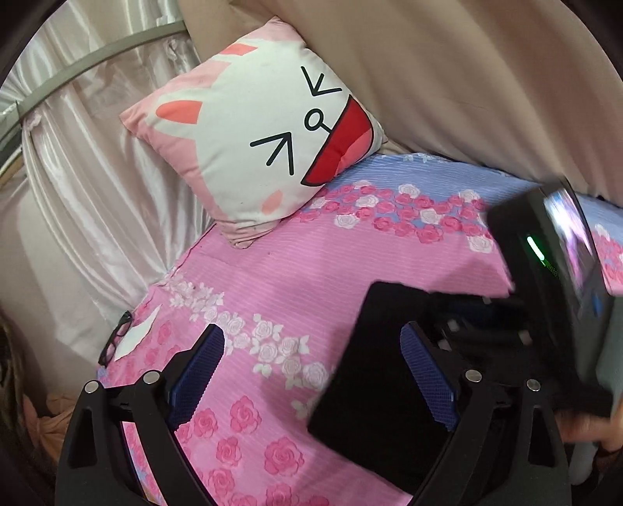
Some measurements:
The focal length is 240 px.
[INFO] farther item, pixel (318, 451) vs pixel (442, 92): pixel (442, 92)
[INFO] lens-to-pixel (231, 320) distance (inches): 11.2
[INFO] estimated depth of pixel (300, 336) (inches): 9.6
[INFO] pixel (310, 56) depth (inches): 11.9
